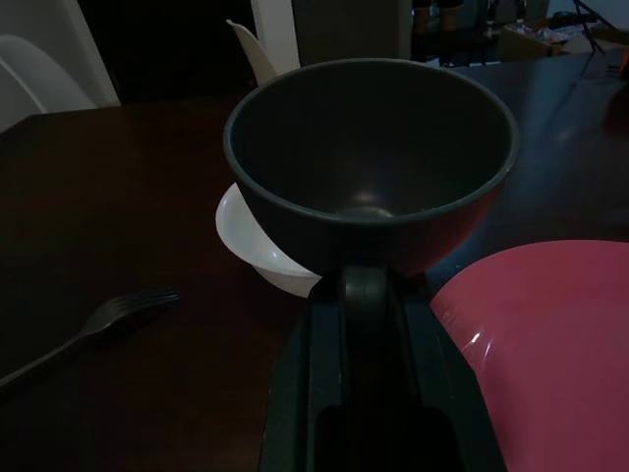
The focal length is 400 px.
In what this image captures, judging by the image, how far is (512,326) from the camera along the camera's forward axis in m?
0.21

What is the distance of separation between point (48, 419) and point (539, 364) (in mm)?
246

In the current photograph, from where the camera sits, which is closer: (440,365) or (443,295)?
(440,365)

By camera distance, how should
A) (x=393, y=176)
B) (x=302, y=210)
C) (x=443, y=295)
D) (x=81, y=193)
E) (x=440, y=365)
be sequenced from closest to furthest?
(x=440, y=365) < (x=302, y=210) < (x=393, y=176) < (x=443, y=295) < (x=81, y=193)

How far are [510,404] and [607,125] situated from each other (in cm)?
34.6

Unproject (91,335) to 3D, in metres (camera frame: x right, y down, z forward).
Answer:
(-0.133, 0.061, 0.241)

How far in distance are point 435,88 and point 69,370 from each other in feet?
0.79

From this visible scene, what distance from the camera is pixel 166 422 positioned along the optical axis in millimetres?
197

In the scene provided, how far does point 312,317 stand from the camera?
0.09 meters

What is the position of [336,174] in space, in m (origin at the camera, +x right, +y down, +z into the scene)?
(0.010, -0.025, 0.176)

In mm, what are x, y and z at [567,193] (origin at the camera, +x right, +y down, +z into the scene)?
(196, -30, 313)

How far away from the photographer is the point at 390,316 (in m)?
0.10

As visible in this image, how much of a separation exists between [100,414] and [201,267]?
0.356 feet

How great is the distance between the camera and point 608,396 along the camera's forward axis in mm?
180

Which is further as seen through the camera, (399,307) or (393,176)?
(393,176)

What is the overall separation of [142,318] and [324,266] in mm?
182

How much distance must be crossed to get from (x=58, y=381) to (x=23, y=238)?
7.37 inches

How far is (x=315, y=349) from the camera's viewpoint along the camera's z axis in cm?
7.5

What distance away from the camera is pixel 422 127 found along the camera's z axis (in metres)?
0.16

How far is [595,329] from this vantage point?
0.20 meters

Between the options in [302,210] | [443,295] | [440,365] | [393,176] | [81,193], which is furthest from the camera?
[81,193]

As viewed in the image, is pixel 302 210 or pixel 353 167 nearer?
pixel 302 210

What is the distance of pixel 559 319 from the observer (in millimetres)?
210
